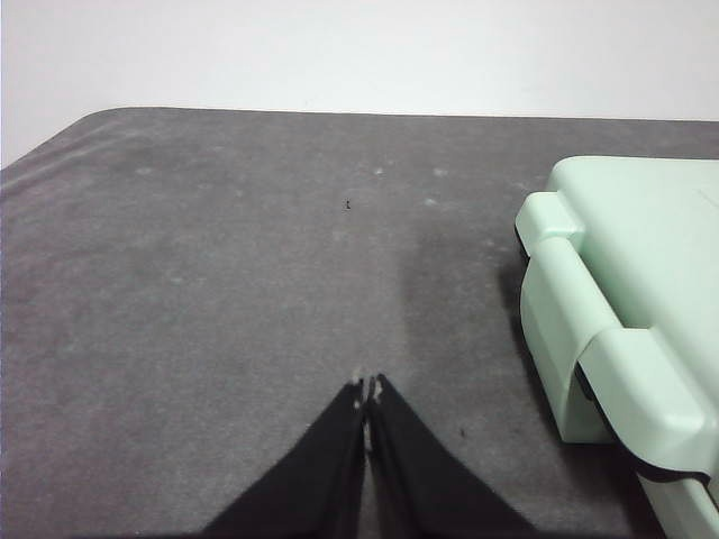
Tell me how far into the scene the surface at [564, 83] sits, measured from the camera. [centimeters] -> ~66.2cm
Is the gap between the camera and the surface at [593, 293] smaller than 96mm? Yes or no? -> no
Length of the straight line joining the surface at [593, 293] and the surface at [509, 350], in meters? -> ~0.086m
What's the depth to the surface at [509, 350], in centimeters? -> ~30.4cm
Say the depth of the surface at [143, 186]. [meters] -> ~0.478m
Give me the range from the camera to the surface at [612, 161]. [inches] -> ~12.7in
